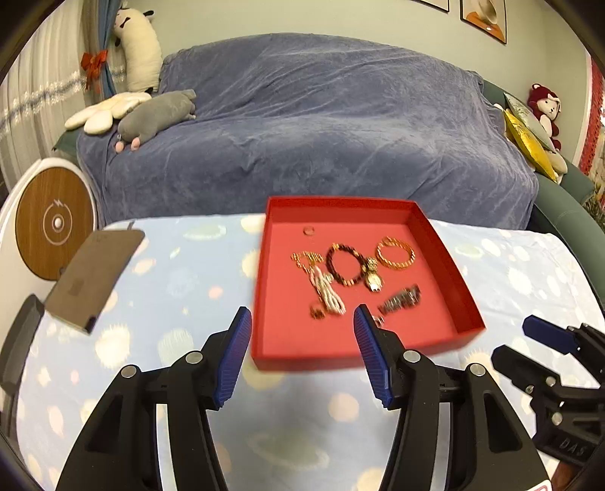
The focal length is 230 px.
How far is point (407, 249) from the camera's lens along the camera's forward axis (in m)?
0.335

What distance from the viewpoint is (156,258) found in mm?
313

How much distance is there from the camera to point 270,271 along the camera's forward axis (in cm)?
30.2

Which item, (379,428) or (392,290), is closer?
(379,428)

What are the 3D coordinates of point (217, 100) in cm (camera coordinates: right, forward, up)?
(-45.4, 97.6, 80.9)

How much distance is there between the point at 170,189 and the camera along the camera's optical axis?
757 millimetres

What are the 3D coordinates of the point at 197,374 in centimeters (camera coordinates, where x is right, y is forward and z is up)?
(-3.7, 6.8, -4.2)

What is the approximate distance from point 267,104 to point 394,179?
68.7 centimetres

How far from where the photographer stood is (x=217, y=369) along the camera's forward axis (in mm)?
73

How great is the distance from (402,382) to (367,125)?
0.962 metres

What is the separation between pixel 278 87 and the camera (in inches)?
35.42

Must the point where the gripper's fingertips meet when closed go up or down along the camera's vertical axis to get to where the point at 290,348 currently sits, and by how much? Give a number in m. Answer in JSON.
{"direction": "down", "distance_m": 0.063}

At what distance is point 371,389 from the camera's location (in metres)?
0.196

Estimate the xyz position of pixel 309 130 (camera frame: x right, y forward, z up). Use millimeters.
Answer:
(18, 748, 439)

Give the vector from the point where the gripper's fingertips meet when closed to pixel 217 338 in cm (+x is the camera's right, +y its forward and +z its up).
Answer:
(-3.8, -3.7, -0.2)

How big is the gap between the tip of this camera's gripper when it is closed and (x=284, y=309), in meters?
0.138

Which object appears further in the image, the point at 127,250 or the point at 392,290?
the point at 127,250

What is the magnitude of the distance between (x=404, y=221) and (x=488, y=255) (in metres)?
0.182

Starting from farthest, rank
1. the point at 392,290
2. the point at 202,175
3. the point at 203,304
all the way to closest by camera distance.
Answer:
the point at 202,175 → the point at 392,290 → the point at 203,304

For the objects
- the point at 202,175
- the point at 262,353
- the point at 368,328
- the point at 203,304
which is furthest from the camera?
the point at 202,175

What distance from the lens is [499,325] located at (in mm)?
234

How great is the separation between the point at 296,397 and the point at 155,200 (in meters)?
0.891

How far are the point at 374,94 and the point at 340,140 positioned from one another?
1.568 ft

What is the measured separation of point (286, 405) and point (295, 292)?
0.133 m

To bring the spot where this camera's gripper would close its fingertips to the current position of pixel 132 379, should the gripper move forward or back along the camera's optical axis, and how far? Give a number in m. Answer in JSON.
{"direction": "back", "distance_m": 0.073}

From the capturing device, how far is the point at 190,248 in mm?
331

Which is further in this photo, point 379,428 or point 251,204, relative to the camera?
point 251,204
